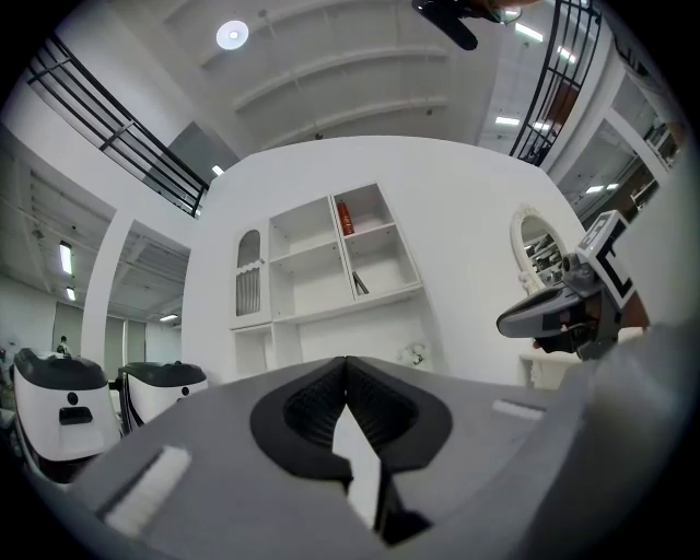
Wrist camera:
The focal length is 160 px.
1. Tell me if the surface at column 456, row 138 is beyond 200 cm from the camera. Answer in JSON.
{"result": true}
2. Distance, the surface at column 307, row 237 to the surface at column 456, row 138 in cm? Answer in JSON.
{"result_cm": 511.8}
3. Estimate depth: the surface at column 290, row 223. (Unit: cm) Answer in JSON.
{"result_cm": 102.6}
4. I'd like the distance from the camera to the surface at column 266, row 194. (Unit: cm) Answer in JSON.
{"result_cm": 144.5}
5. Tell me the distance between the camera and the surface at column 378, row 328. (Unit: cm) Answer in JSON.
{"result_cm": 84.7}
